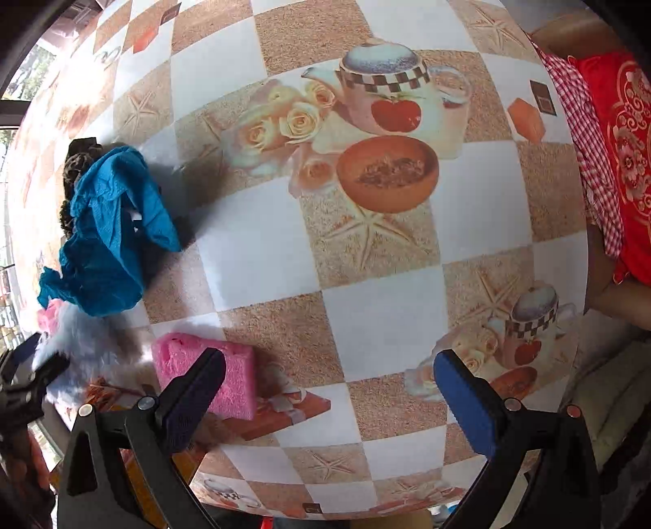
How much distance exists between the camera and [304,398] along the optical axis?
16.0cm

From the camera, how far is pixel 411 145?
0.376 ft

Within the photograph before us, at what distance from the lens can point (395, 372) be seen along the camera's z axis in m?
0.149

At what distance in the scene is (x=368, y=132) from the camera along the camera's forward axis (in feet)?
0.377

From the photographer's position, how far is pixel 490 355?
140 millimetres

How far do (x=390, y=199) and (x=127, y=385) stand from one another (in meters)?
0.296

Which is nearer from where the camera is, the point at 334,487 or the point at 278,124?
the point at 278,124

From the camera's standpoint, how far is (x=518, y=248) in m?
0.121

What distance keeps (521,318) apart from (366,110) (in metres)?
0.163

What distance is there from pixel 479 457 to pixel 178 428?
10.44 inches

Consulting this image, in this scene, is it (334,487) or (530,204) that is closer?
(530,204)

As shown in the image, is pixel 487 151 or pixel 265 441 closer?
pixel 487 151

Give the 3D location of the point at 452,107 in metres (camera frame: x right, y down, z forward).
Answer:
(0.070, -0.097, 0.105)

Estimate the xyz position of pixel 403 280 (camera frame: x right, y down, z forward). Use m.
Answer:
(0.041, 0.001, 0.134)

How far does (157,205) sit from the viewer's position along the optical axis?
0.100 meters

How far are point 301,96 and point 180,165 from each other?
8.4 centimetres

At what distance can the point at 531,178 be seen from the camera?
0.356 ft

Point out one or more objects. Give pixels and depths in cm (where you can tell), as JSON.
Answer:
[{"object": "blue cloth", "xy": [110, 236]}, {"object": "pink sponge", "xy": [237, 381], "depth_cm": 14.0}]
